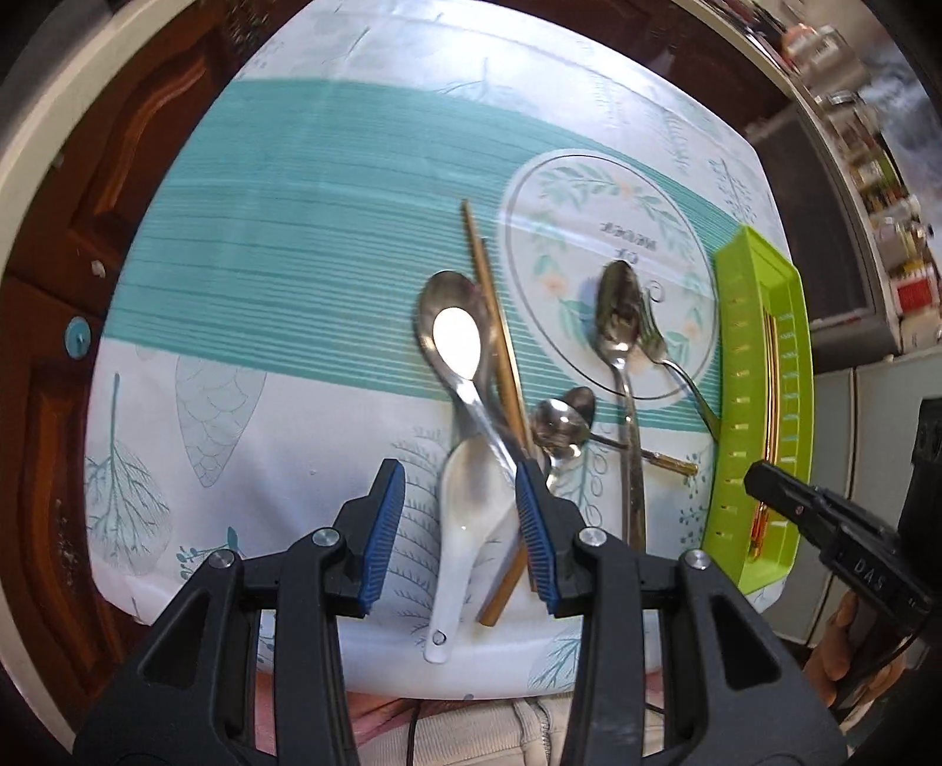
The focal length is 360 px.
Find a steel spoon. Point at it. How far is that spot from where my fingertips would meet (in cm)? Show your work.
Where the fingertips would meet: at (461, 465), depth ≈ 13.1 cm
Steel spoon: at (453, 341), depth ≈ 18.8 cm
Ahead = object depth - fingertip depth = 18.8 - 13.1 = 5.7 cm
Right of the fingertips ≈ -0.4 cm
Down from the fingertips ≈ -5.0 cm
Straight-line distance = √(ahead² + right² + down²) = √(5.7² + (-0.4)² + (-5.0)²) = 7.6 cm
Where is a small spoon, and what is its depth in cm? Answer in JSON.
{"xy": [559, 421], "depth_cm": 19.2}
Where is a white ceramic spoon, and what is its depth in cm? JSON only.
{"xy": [471, 506], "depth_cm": 18.0}
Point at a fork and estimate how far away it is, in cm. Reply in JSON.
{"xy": [659, 347], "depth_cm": 22.5}
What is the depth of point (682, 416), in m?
0.224
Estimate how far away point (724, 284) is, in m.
0.245
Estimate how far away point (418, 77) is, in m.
0.220
